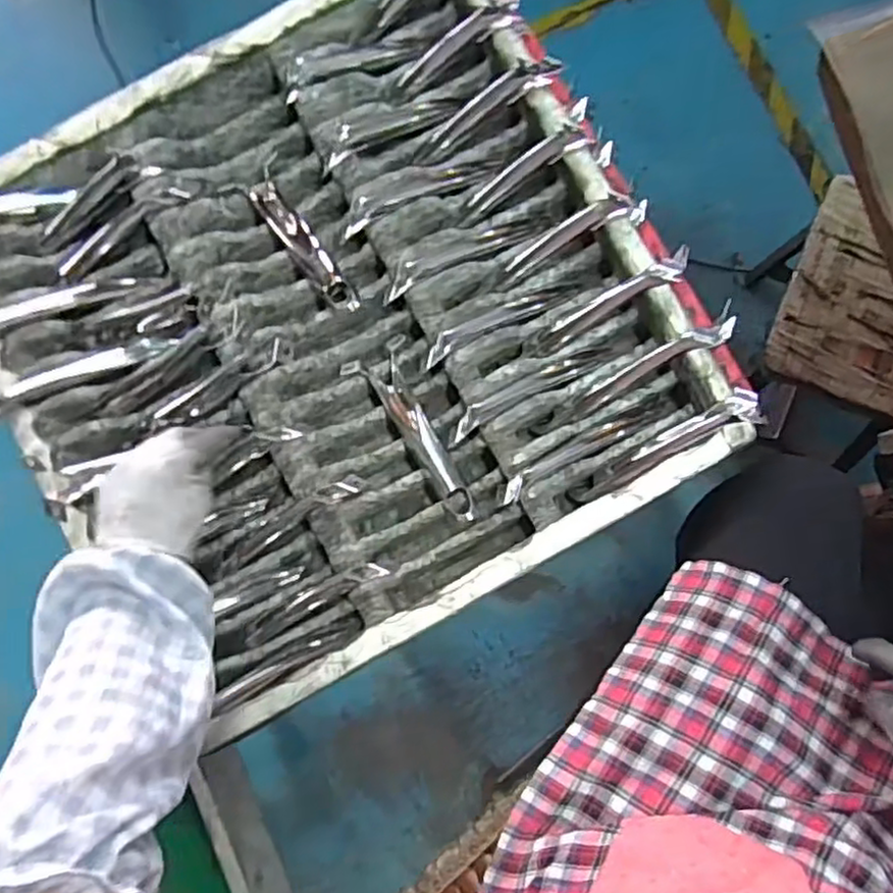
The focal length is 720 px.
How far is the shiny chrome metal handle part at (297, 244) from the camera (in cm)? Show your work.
Opposite edges: (257, 183), (349, 311)
Real size ≈ 14.3 cm
Apparent size = √((349 - 257)² + (311 - 183)²) = 158 px
Depth = focal length · real size / apparent size = 720 · 14.3 / 158 = 65.2 cm
